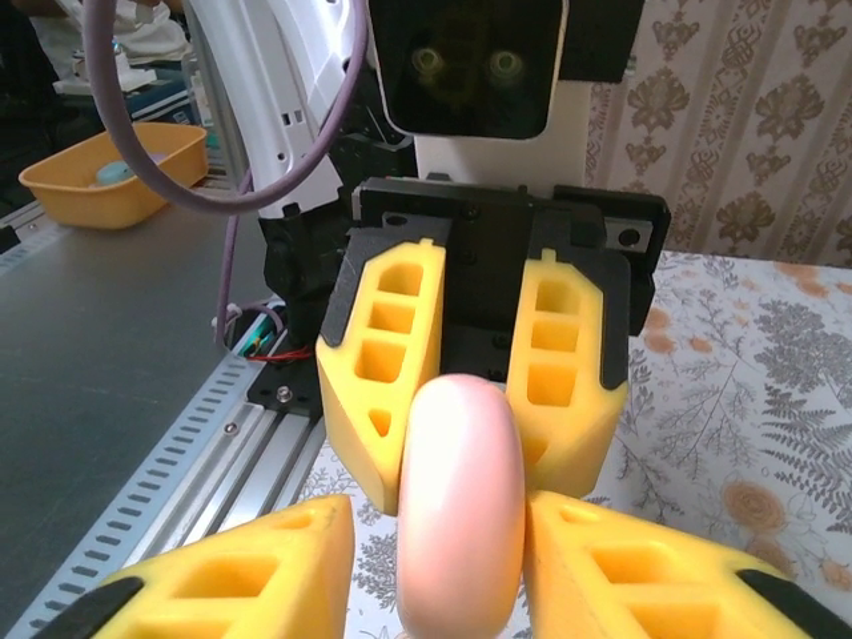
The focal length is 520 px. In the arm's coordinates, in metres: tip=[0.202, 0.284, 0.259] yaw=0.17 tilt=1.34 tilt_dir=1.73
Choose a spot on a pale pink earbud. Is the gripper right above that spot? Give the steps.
Pale pink earbud: at (459, 553)
Where the gripper would land: (436, 517)
Error right in the picture ≈ 0.003 m
Error up in the picture ≈ -0.013 m
Picture right, in the arm's axes = (cos(yaw), sin(yaw)) = (cos(0.17), sin(0.17)) = (0.986, 0.169)
Picture up, in the arm's axes = (-sin(yaw), cos(yaw)) = (-0.169, 0.986)
Move = error right · picture right + error up · picture up = 0.003 · (0.986, 0.169) + (-0.013) · (-0.169, 0.986) = (0.005, -0.012) m
New position = tip + move = (0.202, 0.284) + (0.005, -0.012) = (0.207, 0.272) m
Length of the move = √(0.005² + (-0.012)²) = 0.013 m
Lined up (within 0.02 m)? 0.013 < 0.02, so yes
